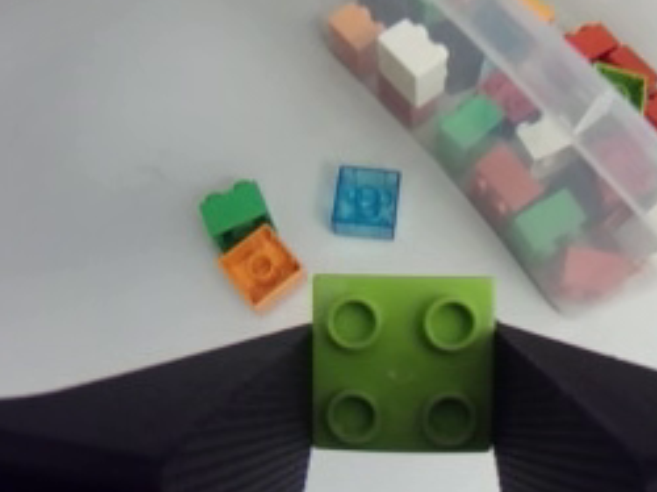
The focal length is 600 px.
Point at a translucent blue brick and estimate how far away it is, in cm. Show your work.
Pixel: (366, 188)
Endpoints: (333, 199), (396, 205)
Apparent span = sqrt((396 - 333)**2 + (205 - 199)**2) = 63 px
Physical span ~ 3.2 cm
Depth = focal length * physical span / apparent span = 600 * 3.2 / 63 = 30.5 cm
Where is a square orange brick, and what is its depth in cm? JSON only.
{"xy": [261, 267], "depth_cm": 29.2}
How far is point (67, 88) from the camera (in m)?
0.349
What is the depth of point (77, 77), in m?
0.352
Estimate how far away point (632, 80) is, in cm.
31.0
